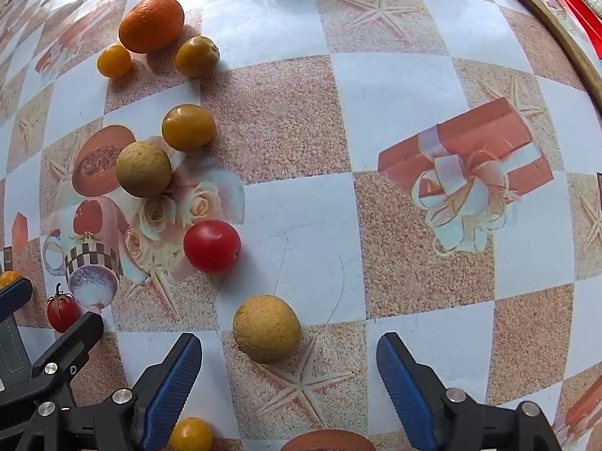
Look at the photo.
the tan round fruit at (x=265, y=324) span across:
26 millimeters
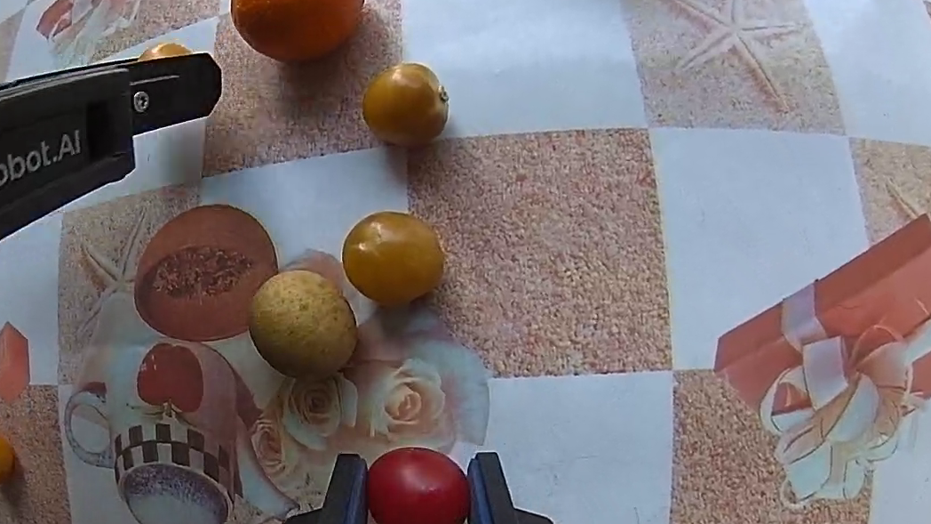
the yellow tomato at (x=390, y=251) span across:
23 millimeters
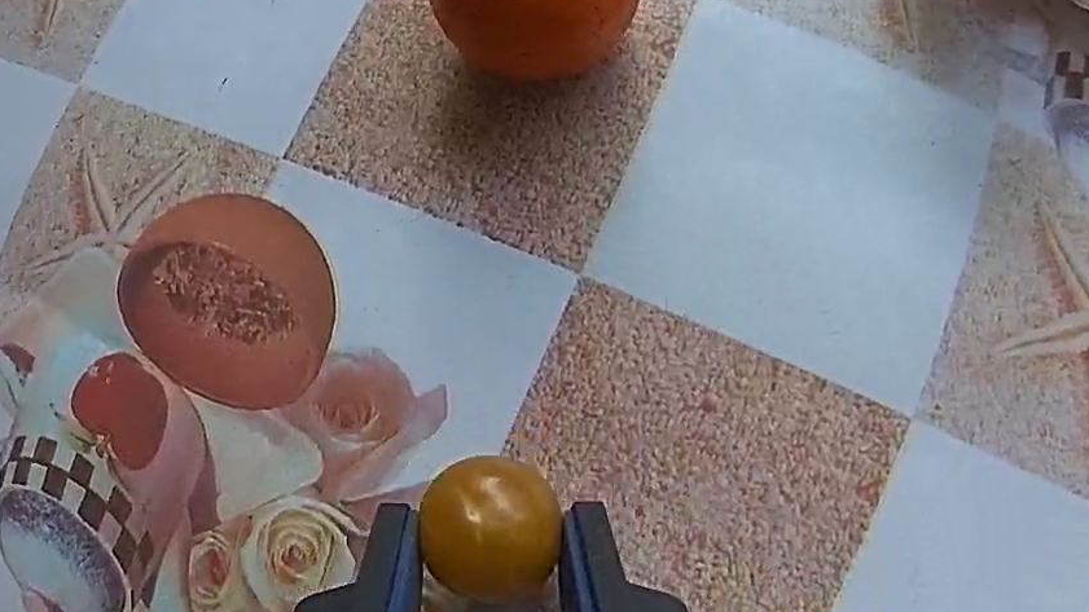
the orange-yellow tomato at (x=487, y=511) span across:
21 millimeters
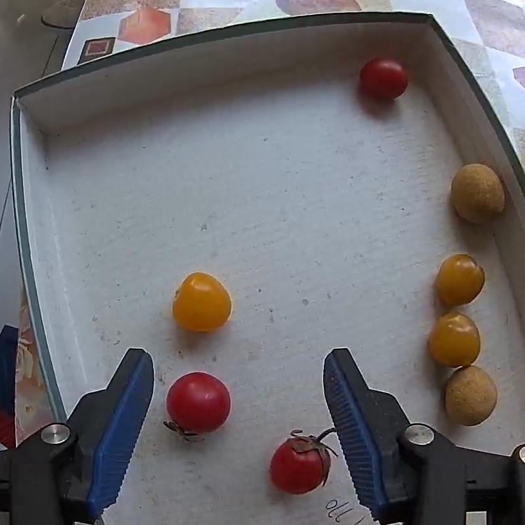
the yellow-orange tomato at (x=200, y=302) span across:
21 millimeters
